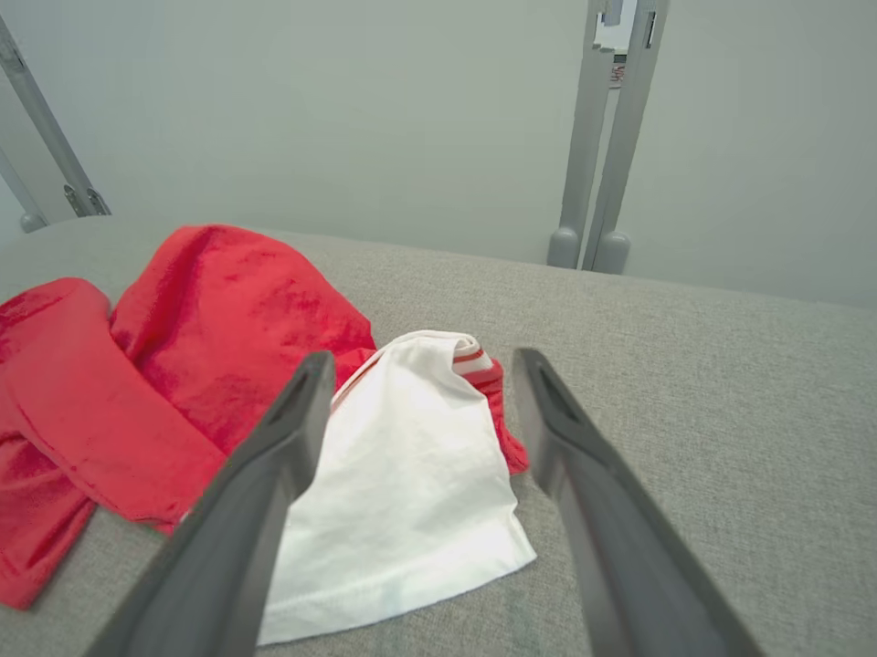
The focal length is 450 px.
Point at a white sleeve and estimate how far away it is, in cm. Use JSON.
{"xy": [407, 474], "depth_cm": 19.4}
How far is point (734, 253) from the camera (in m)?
0.594
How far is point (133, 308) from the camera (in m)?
0.248
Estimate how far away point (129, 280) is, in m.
0.393
